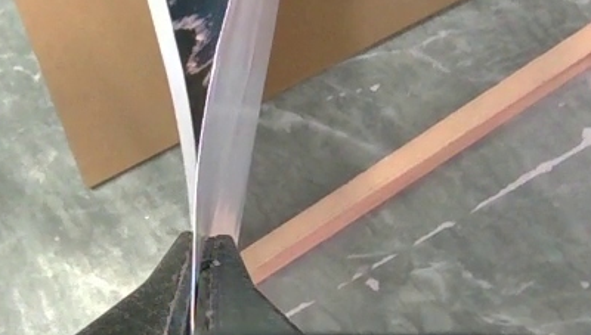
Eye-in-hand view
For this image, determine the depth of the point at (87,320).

Depth: 42.1cm.

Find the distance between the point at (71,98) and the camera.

Maybe 45.5cm.

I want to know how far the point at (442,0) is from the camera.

Roughly 43.9cm from the viewpoint.

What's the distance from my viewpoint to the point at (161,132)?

Depth: 44.1cm.

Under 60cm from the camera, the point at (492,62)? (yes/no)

yes

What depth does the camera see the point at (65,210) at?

Somewhere near 44.1cm.

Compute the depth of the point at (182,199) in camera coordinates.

It's roughly 43.2cm from the lens.

